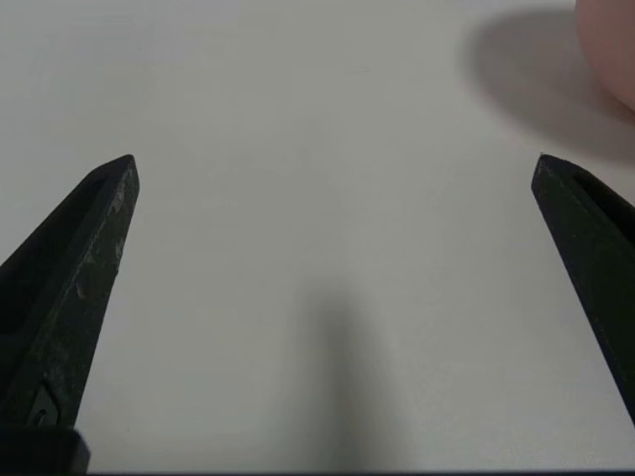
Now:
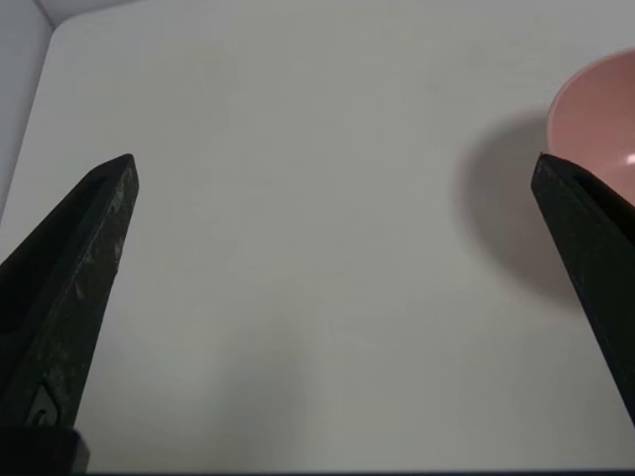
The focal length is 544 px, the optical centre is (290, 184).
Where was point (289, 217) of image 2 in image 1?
[274, 49]
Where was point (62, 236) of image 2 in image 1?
on the gripper
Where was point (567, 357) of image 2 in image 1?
hidden
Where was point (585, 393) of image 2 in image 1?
hidden
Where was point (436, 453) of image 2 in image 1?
[412, 264]
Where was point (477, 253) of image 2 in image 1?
[483, 100]
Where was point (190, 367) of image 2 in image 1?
hidden
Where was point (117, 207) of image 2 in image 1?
on the gripper
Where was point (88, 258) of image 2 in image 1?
on the gripper
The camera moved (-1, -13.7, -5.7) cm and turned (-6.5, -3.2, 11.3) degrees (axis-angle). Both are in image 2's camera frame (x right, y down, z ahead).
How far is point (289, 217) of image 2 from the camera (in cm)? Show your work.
In image 1: (274, 49)
Lens distortion: small
Corrected for the turn = (274, 49) rotated by (6.5, 3.2, -11.3) degrees = (271, -15)
Shift in y = -15 − 217 = -232 px
Pixels from centre = -15 − 184 = -199 px
Depth = (focal length × move down − pixels from centre × move ahead) ÷ shift = (544 × (-13.7) − (-199) × (-5.7)) ÷ (-232) = (-7452.8 − 1134.3) ÷ (-232) = -8587.1 ÷ (-232) = 37.0 cm
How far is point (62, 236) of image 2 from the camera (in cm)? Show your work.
In image 1: it moves with the camera, so can't triangulate
Depth ≈ 9.2 cm
